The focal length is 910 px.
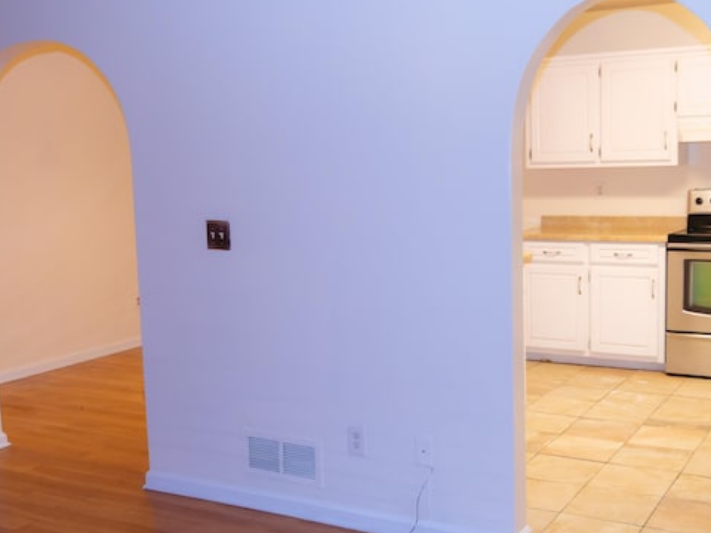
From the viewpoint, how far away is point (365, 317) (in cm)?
352

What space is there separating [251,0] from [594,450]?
268 centimetres

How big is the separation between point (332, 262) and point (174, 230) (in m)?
0.81

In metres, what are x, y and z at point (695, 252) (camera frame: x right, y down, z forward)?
(2.15, -0.09, 5.77)

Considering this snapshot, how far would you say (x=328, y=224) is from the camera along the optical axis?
3.56 m

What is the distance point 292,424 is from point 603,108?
11.6 ft

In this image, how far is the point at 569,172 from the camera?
22.0 ft

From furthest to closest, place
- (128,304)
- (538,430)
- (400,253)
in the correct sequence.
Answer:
(128,304) → (538,430) → (400,253)

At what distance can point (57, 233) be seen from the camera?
661 centimetres

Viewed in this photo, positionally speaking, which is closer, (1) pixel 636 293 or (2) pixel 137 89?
(2) pixel 137 89

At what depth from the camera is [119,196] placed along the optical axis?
23.3 feet

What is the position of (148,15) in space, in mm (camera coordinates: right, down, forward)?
(-866, -1053, 3852)

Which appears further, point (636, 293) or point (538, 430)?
point (636, 293)

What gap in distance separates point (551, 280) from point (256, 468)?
310 cm

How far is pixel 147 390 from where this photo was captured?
4102 millimetres

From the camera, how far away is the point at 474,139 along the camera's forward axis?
320 cm

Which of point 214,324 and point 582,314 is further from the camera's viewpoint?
point 582,314

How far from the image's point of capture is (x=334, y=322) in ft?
11.8

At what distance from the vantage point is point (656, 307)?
19.4ft

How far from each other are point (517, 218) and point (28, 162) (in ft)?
14.0

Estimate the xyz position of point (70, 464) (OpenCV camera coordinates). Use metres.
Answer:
(-1.41, 0.98, 4.53)

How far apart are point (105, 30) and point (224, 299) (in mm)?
1285

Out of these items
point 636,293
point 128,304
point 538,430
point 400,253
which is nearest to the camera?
point 400,253
